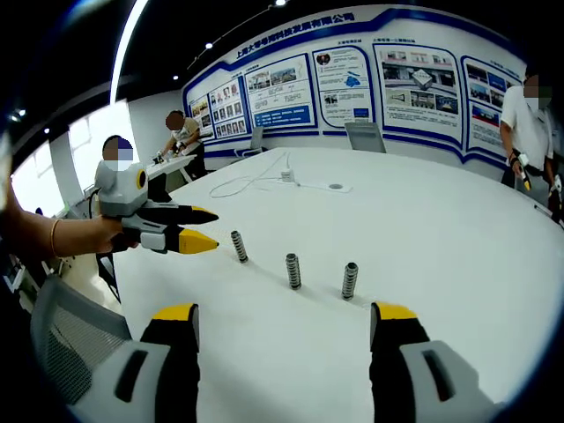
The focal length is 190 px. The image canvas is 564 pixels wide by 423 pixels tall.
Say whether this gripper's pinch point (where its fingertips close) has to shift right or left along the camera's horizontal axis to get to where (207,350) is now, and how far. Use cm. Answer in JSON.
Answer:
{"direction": "left", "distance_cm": 9.7}

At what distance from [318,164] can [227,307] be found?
0.69 m

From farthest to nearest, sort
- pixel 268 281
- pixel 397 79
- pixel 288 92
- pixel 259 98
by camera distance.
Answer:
1. pixel 259 98
2. pixel 288 92
3. pixel 397 79
4. pixel 268 281

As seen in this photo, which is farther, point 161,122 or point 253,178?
point 161,122

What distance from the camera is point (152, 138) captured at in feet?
10.60

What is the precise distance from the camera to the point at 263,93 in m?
2.30

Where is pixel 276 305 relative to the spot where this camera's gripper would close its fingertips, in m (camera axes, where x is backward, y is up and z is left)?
(-0.098, -0.052, 0.016)

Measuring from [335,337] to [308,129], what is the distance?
2.46 metres

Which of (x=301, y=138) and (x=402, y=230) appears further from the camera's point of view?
(x=301, y=138)

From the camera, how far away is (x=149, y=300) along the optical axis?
231mm

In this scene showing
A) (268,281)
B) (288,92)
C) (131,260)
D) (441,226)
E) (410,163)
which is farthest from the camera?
(288,92)

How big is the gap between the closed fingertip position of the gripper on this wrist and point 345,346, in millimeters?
105

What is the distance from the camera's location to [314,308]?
211mm

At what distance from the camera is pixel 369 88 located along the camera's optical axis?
4.914 ft

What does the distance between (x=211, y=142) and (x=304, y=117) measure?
2.42 m

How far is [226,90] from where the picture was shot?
2.63m

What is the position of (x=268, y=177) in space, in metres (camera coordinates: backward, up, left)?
(-0.687, 0.153, 0.064)

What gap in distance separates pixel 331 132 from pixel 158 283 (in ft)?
7.57

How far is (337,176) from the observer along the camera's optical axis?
60.3 cm

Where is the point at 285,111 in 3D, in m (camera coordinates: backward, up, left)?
(-2.273, 1.481, -0.010)

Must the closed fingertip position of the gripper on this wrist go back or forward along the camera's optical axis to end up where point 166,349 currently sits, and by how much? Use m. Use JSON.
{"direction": "back", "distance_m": 0.069}

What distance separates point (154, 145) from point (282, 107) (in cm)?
323.0

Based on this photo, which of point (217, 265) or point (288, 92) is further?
point (288, 92)

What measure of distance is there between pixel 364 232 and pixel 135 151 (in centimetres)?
470.0

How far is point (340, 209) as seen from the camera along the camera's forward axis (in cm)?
41.3

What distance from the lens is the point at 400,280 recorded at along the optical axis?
0.22 meters

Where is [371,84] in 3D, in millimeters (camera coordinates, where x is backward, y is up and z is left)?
(-1454, 1448, -930)
